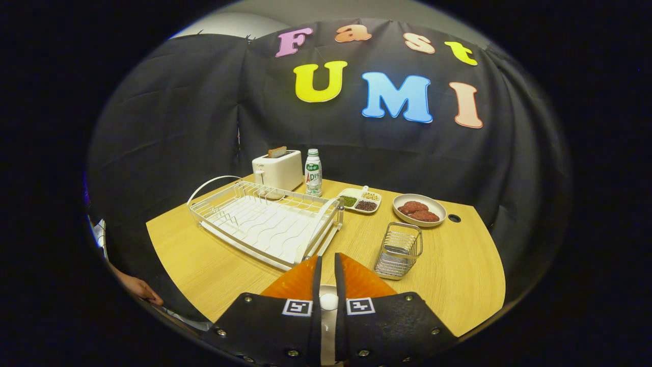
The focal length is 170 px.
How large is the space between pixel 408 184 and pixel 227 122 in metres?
1.146

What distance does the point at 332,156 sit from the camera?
84.4 centimetres

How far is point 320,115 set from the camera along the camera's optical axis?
770 mm

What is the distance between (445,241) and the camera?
1.167 ft

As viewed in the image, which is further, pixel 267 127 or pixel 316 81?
pixel 267 127

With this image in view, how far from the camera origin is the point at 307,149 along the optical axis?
867mm

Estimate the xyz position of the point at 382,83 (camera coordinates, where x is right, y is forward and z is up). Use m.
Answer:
(0.246, 0.607, 0.576)

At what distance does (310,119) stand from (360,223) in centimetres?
65.3

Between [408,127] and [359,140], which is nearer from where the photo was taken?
[408,127]

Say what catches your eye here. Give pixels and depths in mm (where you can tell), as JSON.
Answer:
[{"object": "spoon", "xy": [328, 302]}, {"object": "small metal wire basket", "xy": [400, 250]}, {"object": "white toaster", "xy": [277, 170], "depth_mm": 540}, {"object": "white wire dish rack", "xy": [265, 221]}, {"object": "bottle", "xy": [313, 173], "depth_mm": 576}, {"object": "wooden table", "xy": [458, 285]}]

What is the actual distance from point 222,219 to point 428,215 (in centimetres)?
65.2

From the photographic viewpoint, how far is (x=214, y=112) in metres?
0.718

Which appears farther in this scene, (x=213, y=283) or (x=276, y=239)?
(x=276, y=239)

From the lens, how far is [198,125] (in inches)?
26.17

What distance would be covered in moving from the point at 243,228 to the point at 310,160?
335 mm

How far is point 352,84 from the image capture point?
0.653m

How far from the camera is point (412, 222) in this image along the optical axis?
1.478 ft

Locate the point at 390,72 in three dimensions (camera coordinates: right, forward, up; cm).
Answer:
(28.9, 56.2, 64.8)
